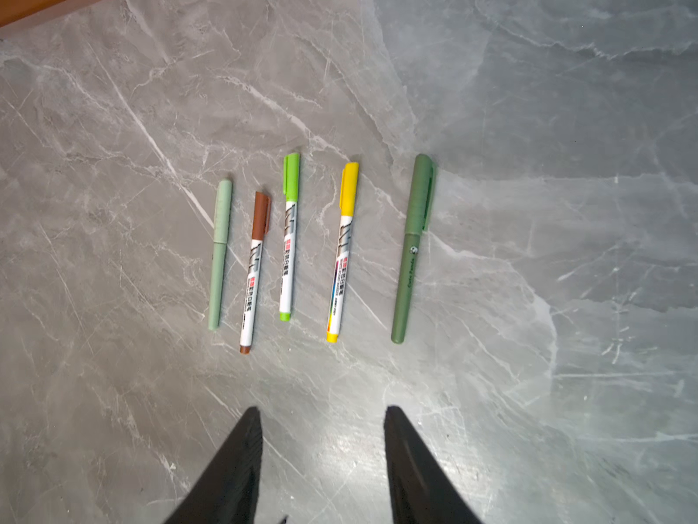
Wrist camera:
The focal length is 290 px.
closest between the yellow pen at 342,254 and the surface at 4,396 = the yellow pen at 342,254
